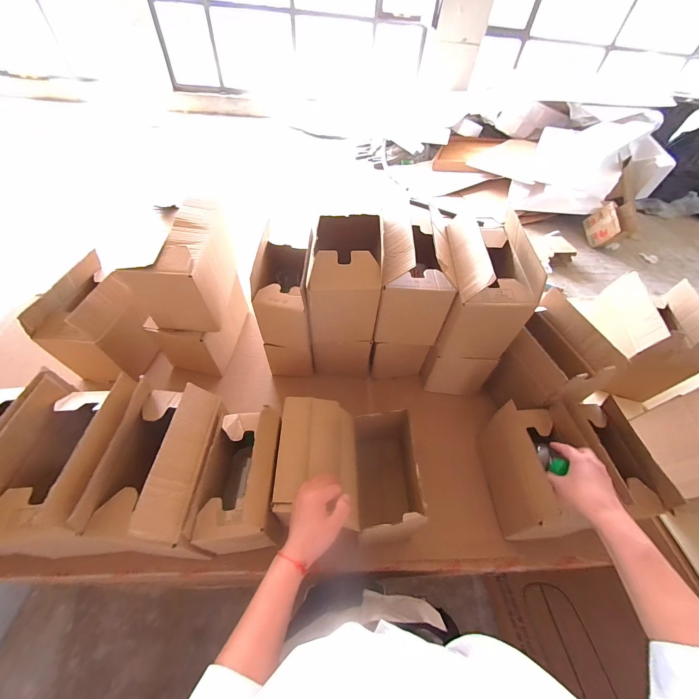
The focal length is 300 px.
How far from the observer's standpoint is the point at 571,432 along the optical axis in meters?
0.512

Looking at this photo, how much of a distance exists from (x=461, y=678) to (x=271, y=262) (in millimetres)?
745

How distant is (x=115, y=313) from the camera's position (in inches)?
25.08

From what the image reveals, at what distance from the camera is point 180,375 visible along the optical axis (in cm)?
79.7

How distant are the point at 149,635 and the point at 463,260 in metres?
1.520

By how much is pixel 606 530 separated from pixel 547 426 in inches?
8.66

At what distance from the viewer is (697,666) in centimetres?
28.2

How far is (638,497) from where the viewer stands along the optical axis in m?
0.500

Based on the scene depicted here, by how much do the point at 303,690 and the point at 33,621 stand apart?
1405mm

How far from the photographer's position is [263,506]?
0.450 m

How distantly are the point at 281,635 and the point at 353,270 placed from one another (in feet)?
1.683

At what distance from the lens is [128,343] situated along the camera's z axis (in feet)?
2.191

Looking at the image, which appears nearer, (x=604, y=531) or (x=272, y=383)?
(x=604, y=531)

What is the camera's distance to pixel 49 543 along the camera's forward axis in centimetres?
48.1

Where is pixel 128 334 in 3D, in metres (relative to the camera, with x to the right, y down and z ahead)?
(-0.493, -0.034, 0.665)

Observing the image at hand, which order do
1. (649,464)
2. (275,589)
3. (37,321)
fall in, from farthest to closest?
(37,321) → (649,464) → (275,589)

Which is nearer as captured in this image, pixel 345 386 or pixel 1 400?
pixel 1 400

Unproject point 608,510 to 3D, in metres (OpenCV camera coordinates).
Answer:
(0.329, 0.205, 0.380)

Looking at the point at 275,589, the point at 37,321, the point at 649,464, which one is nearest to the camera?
the point at 275,589

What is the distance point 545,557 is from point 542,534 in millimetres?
148

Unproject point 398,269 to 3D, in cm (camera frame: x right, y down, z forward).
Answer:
(8.4, -13.8, 51.3)

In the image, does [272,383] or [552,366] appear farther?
[272,383]

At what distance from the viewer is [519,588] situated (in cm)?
99.9
